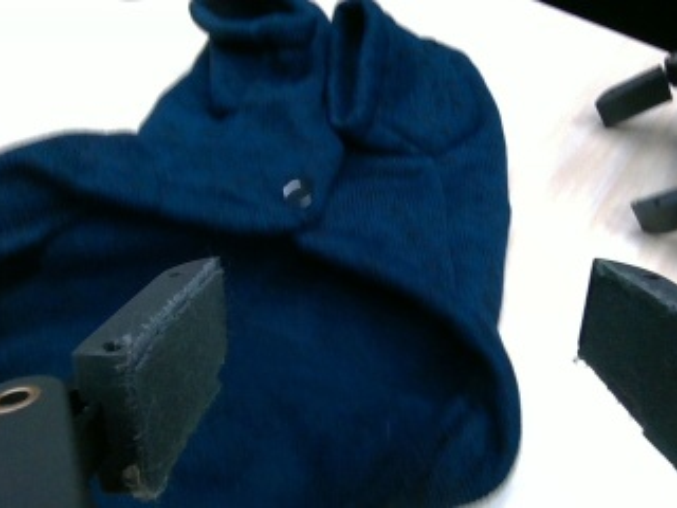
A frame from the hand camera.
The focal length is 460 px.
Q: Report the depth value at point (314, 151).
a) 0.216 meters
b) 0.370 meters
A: a)
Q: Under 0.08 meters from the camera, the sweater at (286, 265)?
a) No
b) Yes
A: a)
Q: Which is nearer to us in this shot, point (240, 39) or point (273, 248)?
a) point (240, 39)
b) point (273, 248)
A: b)
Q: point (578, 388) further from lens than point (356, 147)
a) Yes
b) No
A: b)
